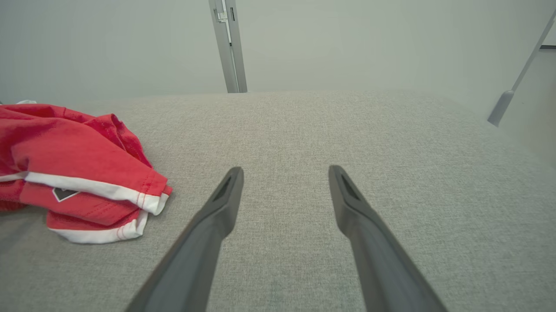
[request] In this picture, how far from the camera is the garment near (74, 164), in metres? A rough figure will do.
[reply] 0.19 metres
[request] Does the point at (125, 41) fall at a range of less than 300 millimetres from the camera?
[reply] no
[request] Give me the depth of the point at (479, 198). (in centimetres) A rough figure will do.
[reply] 20 centimetres
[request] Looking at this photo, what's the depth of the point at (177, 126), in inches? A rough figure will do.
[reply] 13 inches
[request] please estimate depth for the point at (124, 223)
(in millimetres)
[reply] 189 millimetres
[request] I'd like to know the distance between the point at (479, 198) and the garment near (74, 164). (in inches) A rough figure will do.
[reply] 15 inches
